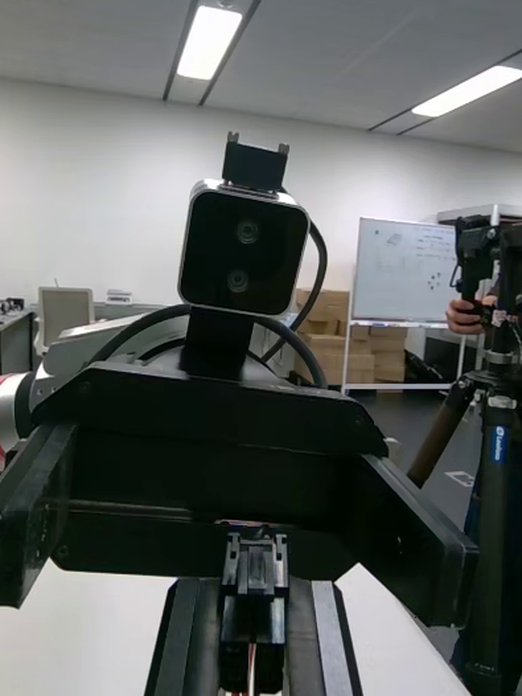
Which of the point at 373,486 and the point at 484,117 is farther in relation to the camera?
the point at 484,117

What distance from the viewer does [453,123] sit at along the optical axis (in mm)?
5139

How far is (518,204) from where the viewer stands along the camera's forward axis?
5.966m

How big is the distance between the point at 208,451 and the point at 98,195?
198.53 inches

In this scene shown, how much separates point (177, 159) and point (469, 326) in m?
4.412

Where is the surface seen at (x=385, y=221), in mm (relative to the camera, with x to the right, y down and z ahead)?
(1126, -1147, 4697)

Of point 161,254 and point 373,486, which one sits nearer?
point 373,486

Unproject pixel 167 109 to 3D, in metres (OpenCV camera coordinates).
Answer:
(-0.885, -2.253, 4.856)

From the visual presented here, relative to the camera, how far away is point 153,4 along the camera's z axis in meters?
3.240

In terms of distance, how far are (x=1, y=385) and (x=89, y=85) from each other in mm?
5000

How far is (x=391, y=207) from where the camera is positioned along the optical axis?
5.548m

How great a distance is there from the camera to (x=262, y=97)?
184.37 inches

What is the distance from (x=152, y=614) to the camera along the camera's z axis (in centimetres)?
68.1

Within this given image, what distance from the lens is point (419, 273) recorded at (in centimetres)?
484.2

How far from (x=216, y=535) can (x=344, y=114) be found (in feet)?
17.836

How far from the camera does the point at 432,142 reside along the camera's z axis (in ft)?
18.411

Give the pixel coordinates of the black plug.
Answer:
(251, 588)

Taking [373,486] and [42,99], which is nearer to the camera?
[373,486]
